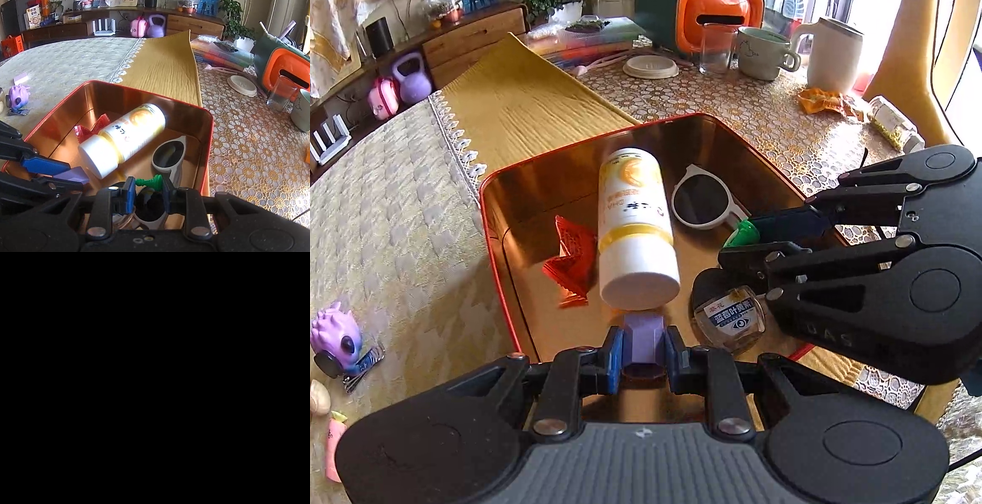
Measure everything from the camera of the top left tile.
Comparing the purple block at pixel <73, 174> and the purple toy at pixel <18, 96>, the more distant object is the purple toy.
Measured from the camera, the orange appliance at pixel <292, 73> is 31.7 centimetres away.
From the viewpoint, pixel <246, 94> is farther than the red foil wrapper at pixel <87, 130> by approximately 16.0 centimetres.
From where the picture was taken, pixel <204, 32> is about 136.1 centimetres away.
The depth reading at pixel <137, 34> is 154.6 centimetres.
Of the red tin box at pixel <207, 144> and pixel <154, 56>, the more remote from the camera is pixel <154, 56>.
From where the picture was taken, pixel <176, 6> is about 152.8 centimetres away.
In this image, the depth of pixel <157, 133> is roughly 21.1 centimetres.
